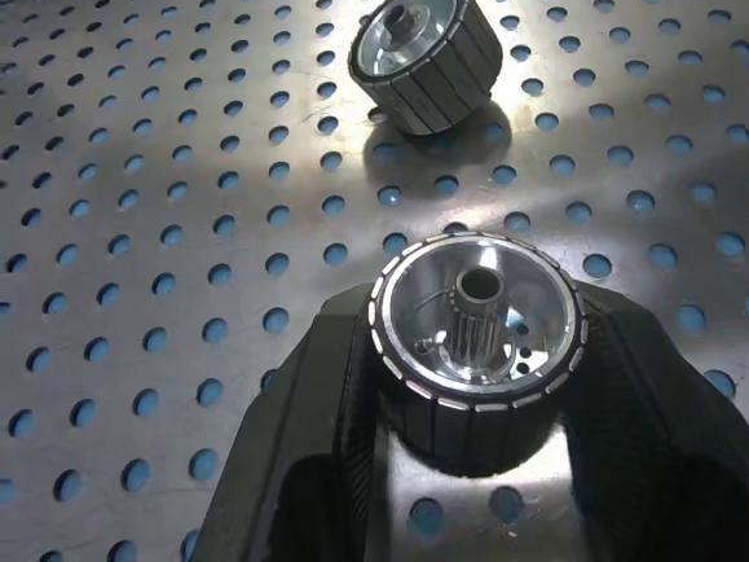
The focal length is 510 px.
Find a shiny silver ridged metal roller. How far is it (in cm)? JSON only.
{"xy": [427, 53], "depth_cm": 11.8}
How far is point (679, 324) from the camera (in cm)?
10.1
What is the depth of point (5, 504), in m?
0.10
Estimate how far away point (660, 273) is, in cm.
10.7
